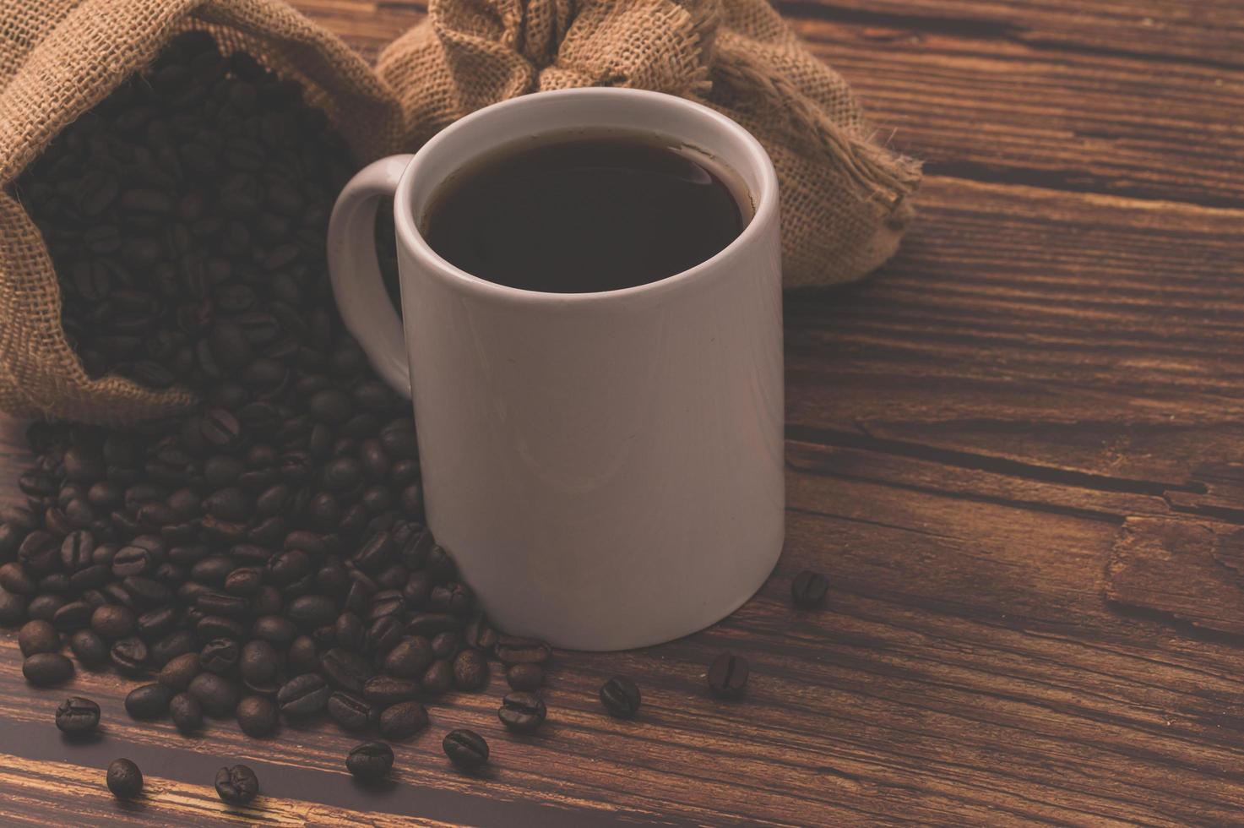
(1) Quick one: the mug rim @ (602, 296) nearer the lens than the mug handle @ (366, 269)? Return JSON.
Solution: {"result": true}
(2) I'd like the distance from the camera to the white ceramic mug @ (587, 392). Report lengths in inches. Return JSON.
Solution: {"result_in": 19.1}
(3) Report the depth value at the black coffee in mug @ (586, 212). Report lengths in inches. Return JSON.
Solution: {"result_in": 20.4}
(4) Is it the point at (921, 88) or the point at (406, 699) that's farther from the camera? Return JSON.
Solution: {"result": "point at (921, 88)"}
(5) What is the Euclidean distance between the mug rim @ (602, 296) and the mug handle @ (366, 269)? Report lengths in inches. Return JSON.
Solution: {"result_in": 4.2}
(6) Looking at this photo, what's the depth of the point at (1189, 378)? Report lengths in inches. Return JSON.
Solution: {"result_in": 23.2}
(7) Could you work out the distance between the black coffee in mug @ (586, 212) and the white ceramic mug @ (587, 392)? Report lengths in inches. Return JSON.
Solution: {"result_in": 2.0}
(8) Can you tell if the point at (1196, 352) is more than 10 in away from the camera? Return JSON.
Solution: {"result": true}
